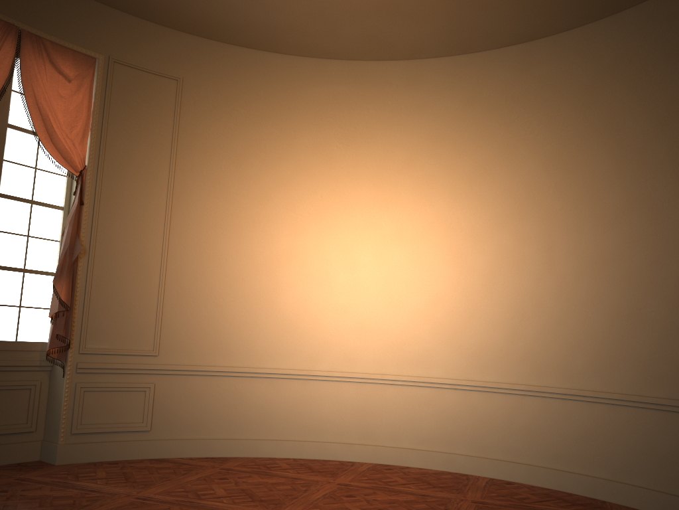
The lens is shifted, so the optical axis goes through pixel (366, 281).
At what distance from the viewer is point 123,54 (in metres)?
5.69

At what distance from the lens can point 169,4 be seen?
18.2ft

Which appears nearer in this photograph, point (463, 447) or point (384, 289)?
point (463, 447)

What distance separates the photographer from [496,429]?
558 centimetres

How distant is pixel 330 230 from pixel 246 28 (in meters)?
2.18

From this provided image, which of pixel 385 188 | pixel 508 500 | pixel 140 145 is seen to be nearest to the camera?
pixel 508 500

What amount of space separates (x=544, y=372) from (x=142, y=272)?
391 cm

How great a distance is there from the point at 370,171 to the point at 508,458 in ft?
10.5

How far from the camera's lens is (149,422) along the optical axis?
18.4 feet

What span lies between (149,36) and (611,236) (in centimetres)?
480

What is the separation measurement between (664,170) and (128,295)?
488 centimetres

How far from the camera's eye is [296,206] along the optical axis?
20.5 feet

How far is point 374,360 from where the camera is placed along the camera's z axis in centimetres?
606

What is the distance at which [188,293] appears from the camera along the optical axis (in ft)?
19.3

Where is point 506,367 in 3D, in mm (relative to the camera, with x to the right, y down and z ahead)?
(1330, 812, 5603)

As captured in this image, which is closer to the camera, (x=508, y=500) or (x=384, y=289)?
(x=508, y=500)

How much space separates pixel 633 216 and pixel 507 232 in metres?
1.17

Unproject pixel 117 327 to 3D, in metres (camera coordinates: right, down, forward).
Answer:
(-2.34, 0.43, 5.52)

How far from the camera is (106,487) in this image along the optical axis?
14.8ft

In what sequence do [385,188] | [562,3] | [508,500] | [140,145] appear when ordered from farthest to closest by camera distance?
1. [385,188]
2. [140,145]
3. [562,3]
4. [508,500]

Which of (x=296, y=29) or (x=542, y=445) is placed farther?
(x=296, y=29)

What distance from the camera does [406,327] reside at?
604 cm

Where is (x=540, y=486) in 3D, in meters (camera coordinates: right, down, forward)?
(1.55, 1.83, 5.27)
